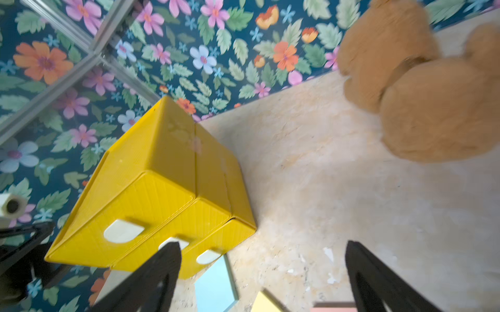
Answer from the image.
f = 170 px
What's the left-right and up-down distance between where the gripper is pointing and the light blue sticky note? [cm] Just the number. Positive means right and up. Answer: (-7.9, -24.9)
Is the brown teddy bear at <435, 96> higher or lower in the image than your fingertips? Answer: higher
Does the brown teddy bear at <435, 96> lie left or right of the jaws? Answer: right
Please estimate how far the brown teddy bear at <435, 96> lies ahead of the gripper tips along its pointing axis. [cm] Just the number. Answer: 13.7
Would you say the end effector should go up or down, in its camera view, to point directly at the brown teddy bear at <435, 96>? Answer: up
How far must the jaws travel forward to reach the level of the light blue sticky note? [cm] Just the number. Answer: 11.6
